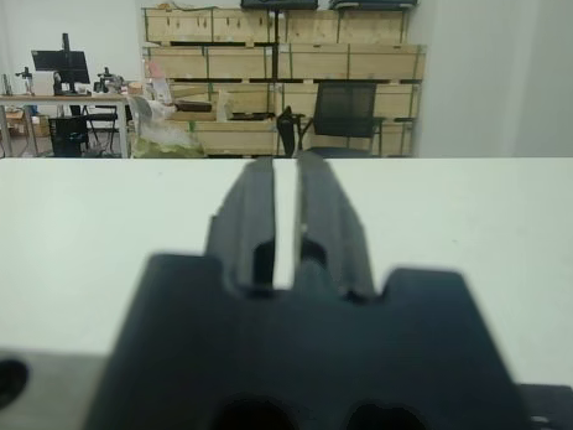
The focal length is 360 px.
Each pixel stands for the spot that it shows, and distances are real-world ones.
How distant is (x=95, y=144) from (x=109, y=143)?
0.148m

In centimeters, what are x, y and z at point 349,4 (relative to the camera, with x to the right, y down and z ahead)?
(44.5, -148.5, 250.2)

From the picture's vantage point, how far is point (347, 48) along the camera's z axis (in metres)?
2.464

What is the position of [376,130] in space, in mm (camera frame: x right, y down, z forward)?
(639, -597, 2563)

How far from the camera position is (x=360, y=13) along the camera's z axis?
255.8 centimetres

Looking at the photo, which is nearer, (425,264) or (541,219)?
(425,264)

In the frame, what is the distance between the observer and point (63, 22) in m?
3.524

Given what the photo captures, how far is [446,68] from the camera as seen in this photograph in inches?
94.17

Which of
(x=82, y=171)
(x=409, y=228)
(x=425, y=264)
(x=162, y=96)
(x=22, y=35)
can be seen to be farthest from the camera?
(x=22, y=35)

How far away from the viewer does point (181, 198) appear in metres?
0.423

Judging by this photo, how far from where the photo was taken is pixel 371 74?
249.5cm

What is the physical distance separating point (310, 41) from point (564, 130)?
71.40 inches

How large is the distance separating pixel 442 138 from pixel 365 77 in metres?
0.677

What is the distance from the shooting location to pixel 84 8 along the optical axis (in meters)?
3.472

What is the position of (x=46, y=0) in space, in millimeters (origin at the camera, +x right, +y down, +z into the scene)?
(-2400, -2139, 3476)

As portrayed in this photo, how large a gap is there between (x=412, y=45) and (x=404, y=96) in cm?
34.8

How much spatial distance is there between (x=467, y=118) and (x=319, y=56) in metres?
1.090

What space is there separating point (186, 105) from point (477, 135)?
6.652 ft

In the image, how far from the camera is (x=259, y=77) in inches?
100.41

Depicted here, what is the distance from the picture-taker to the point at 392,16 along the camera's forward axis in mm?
2576

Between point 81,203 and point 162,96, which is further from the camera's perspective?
point 162,96

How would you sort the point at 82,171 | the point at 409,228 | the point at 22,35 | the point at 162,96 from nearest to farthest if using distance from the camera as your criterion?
the point at 409,228, the point at 82,171, the point at 162,96, the point at 22,35

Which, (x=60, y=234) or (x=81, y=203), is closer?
(x=60, y=234)
